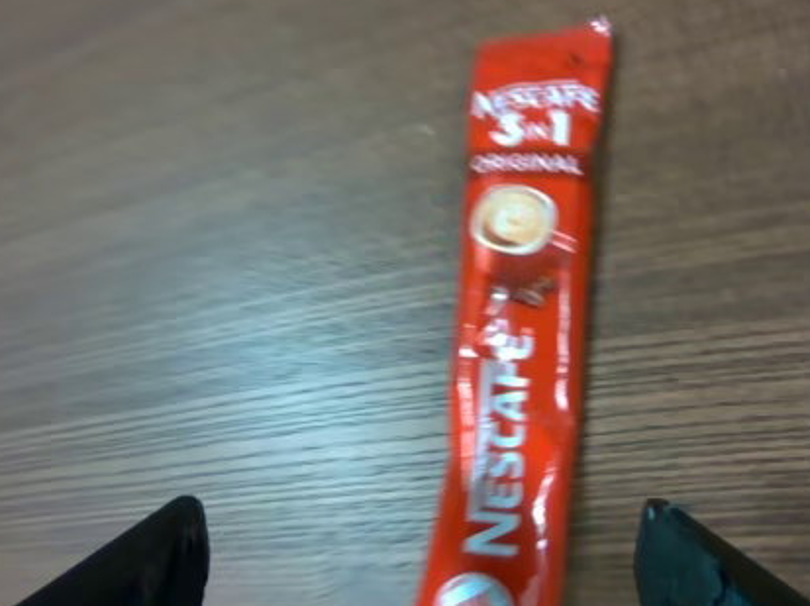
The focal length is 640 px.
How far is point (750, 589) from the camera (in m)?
0.065
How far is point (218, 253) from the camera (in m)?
0.190
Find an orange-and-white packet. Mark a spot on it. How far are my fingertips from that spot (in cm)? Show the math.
Where the fingertips would meet: pixel (420, 528), depth: about 9.5 cm
Orange-and-white packet: pixel (491, 591), depth: about 12.9 cm
Ahead = object depth - fingertip depth = 12.9 - 9.5 = 3.4 cm
Right of the fingertips: about 1.4 cm
Down from the fingertips: about 2.6 cm
Distance = sqrt(ahead^2 + right^2 + down^2) = sqrt(3.4^2 + 1.4^2 + 2.6^2) = 4.5 cm
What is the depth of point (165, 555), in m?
0.079
